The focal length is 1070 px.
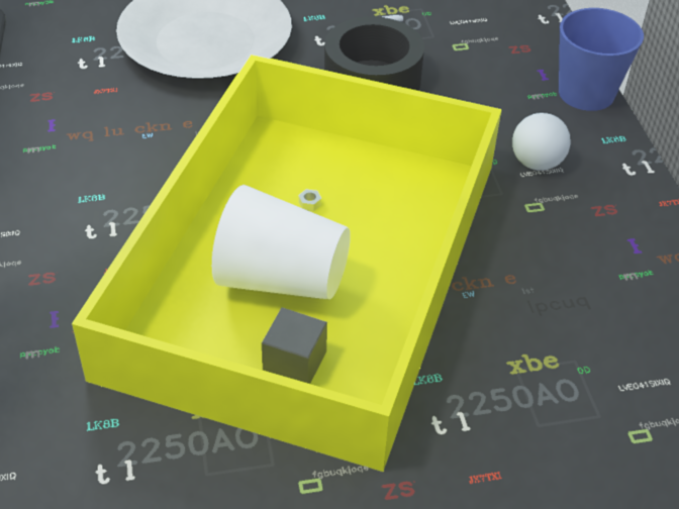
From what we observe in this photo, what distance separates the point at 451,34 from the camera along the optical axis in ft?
4.10

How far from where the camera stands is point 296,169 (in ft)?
3.53

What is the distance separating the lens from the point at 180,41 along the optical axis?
121.9 centimetres

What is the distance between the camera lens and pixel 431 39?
1.24 meters

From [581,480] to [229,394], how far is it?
0.28 metres

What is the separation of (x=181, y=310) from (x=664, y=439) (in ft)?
1.38

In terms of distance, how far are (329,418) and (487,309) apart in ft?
0.71

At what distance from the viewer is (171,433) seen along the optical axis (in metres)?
0.86

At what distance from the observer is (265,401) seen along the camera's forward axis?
2.701 ft

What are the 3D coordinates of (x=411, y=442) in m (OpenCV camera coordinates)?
(0.058, 0.151, 0.858)

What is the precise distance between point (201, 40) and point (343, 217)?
32.7cm

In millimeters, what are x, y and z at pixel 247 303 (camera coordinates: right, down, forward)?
(-82, 44, 951)

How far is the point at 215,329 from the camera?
0.93 metres

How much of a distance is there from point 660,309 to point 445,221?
0.699ft

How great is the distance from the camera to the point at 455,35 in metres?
1.25

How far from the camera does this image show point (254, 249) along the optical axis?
0.90 meters

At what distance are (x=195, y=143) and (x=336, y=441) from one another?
1.059ft

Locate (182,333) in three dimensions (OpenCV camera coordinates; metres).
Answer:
(-0.136, 0.069, 0.925)
